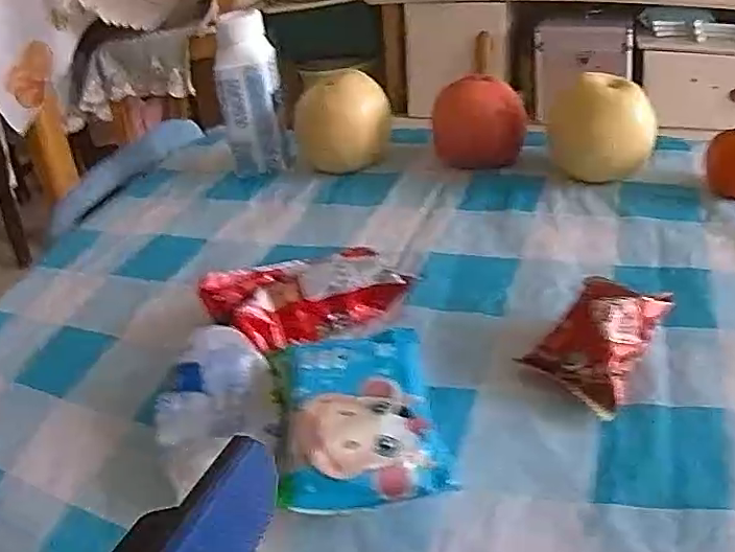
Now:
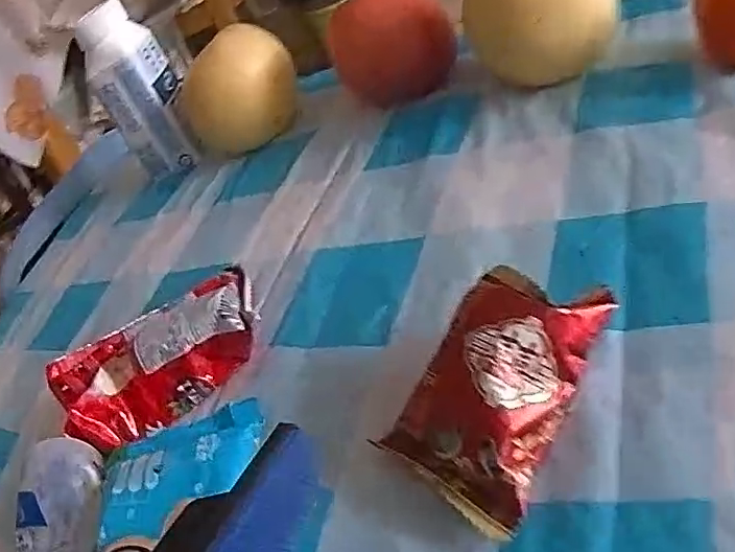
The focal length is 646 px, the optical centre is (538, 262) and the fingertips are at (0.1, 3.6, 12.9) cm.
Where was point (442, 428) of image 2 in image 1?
[574, 350]
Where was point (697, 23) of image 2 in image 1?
[706, 164]
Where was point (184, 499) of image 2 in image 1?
[370, 377]
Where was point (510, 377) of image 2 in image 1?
[618, 327]
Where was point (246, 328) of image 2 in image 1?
[404, 284]
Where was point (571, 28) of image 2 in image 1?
[627, 147]
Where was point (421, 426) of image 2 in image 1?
[555, 350]
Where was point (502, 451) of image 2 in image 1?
[611, 367]
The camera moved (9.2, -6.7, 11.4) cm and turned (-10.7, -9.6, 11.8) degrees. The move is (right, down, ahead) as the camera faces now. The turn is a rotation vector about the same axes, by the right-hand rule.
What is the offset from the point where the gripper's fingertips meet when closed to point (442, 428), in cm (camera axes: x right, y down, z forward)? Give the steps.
Same point in image 1: (574, 350)
Lens distortion: small
Without the rotation = (574, 350) rotated by (10.7, 9.6, -11.8) degrees = (689, 209)
Shift in x = 689 - 442 = 247 px
Pixels from centre = 689 - 538 = 151 px
Depth = (focal length * move right - pixels from centre * move ahead) / shift = (646 * 9.2 - 151 * 11.4) / 247 = (5943.2 - 1721.4) / 247 = 4221.8 / 247 = 17.1 cm
Right of the camera = (x - centre x) * depth / focal length = (442 - 538) * 17.1 / 646 = -2.5 cm
Down from the camera = (y - centre y) * depth / focal length = (428 - 262) * 17.1 / 646 = 4.4 cm
From the fingertips = (right, down, depth) - fingertips = (-2.5, 4.4, 17.1) - (0.1, 3.6, 12.9) = (-2.6, 0.8, 4.2) cm
Between the fingers? no
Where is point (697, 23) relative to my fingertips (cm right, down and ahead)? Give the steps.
Same point in image 1: (706, 164)
Lens distortion: significant, but it mostly cancels in the depth
Without the rotation = (706, 164) rotated by (10.7, 9.6, -11.8) degrees = (800, -23)
Shift in x = 800 - 697 = 103 px
Pixels from centre = 800 - 538 = 262 px
Depth = (focal length * move right - pixels from centre * move ahead) / shift = (646 * 9.2 - 262 * 11.4) / 103 = (5943.2 - 2986.8) / 103 = 2956.4 / 103 = 28.7 cm
Right of the camera: about 7.6 cm
Down from the camera: about -11.4 cm
From the fingertips = (right, down, depth) - fingertips = (7.6, -11.4, 28.7) - (0.1, 3.6, 12.9) = (7.5, -15.0, 15.8) cm
Between the fingers? no
